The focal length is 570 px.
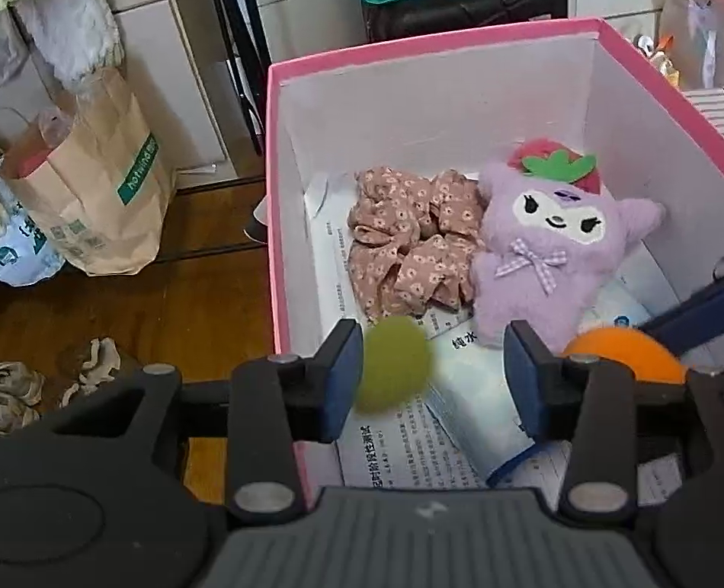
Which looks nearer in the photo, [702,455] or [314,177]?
[702,455]

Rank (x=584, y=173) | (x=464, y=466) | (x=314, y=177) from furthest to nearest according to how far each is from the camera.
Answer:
(x=314, y=177) > (x=584, y=173) > (x=464, y=466)

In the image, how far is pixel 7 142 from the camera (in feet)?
3.91

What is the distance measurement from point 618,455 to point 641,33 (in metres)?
1.44

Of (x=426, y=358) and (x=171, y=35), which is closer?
(x=426, y=358)

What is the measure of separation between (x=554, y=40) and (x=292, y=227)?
0.627ft

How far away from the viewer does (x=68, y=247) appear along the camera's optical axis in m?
1.00

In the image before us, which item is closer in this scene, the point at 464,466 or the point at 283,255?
the point at 283,255

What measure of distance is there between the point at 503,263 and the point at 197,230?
116.1cm

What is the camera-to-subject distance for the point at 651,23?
116.4 centimetres

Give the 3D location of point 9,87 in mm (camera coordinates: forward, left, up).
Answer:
(1085, 844, 434)

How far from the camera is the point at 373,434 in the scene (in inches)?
10.81

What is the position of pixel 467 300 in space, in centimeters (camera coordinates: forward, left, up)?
(29.3, -5.4, -0.4)

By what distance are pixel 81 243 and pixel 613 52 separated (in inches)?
38.72

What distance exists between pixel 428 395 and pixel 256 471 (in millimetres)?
212

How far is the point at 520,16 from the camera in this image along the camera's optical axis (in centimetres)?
86.5

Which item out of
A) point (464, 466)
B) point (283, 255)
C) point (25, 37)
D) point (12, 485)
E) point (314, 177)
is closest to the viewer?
point (12, 485)

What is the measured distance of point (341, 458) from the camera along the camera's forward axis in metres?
0.27

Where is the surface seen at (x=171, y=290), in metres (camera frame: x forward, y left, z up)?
(1.246, 0.431, -0.002)

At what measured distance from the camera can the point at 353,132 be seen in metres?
0.34

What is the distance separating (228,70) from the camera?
1.31m

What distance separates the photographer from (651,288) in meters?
0.30

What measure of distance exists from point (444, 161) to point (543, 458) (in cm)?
19.9
